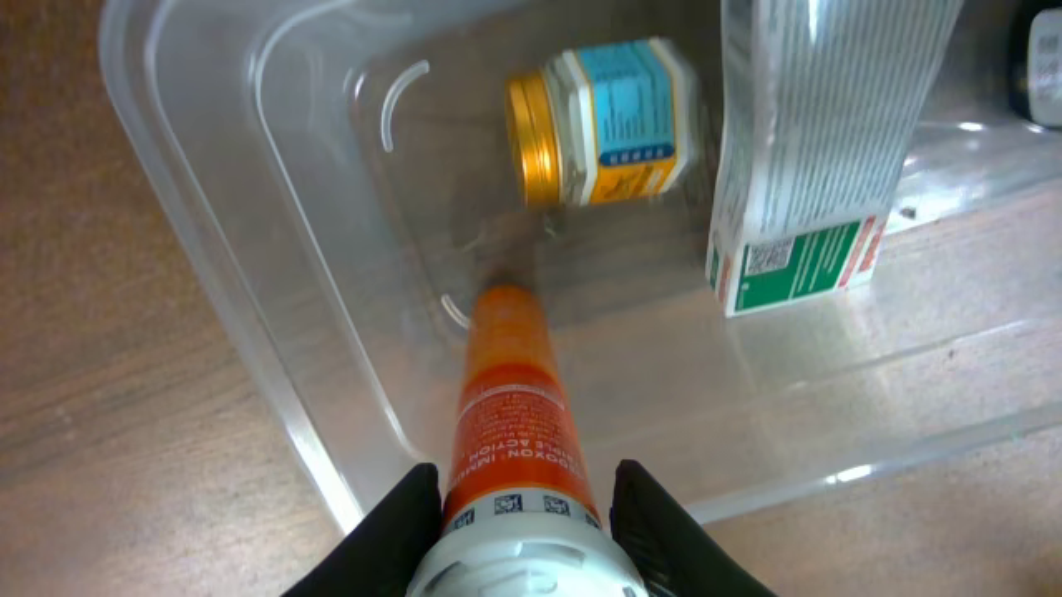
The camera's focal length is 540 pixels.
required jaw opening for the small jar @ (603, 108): 5 centimetres
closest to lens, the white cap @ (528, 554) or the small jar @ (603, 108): The white cap
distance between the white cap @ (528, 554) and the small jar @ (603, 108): 11 centimetres
